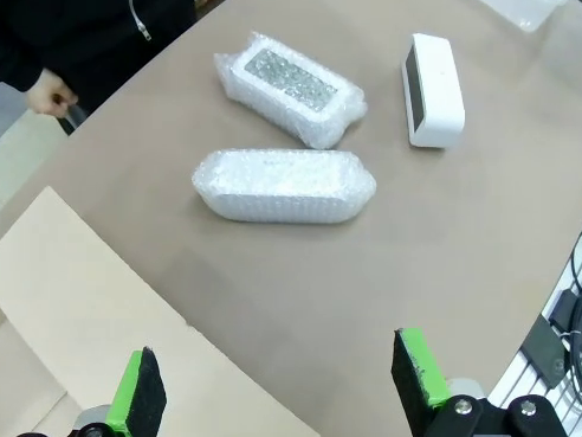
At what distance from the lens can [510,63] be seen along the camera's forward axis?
556 millimetres

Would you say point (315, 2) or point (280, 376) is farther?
point (315, 2)

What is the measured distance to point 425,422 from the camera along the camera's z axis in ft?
0.343

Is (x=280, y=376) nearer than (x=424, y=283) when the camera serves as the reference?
Yes

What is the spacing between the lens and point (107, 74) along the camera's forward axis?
2.092 feet

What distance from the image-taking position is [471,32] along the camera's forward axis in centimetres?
57.3

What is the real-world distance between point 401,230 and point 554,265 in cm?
20.8

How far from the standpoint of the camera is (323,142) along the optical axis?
475 mm

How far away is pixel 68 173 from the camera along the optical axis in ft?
1.617

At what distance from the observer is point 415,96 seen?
0.483m

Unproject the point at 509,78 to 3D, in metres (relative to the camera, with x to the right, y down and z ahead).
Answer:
(0.320, -0.202, 0.546)

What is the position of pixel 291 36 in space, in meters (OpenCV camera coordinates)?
(0.004, -0.254, 0.562)

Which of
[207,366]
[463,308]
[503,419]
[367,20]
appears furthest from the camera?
[367,20]

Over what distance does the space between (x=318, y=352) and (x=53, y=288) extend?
0.270 m

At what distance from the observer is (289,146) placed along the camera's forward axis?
0.505 meters

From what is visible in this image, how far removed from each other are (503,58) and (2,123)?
1.858 metres

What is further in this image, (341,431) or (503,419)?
(341,431)

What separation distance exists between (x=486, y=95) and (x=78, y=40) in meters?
0.594

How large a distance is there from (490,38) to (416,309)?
0.429m

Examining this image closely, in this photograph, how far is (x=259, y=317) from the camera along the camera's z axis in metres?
0.440

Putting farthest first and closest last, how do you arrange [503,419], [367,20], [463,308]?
[367,20] → [463,308] → [503,419]

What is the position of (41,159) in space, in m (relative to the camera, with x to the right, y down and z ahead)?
(-0.971, -0.239, 1.470)

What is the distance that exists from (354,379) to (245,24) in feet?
1.598
